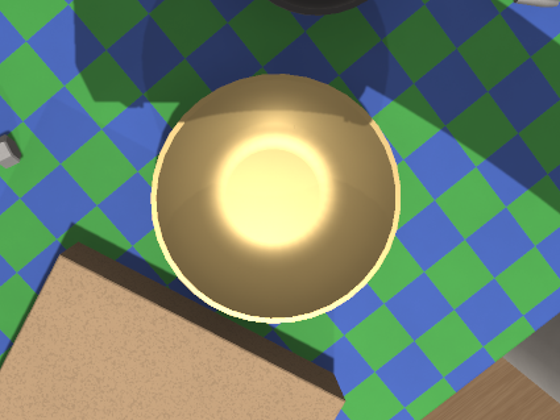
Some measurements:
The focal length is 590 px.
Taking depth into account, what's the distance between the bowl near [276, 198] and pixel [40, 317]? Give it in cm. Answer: 15.3 cm
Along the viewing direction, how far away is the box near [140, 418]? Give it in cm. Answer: 33.5 cm
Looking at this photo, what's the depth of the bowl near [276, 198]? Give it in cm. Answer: 36.4 cm
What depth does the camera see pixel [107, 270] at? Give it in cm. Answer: 33.8 cm
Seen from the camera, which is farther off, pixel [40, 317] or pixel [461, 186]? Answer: pixel [461, 186]
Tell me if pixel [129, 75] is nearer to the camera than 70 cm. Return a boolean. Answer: true
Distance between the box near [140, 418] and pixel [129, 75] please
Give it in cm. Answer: 20.1 cm
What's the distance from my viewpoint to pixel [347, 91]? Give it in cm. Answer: 36.4 cm
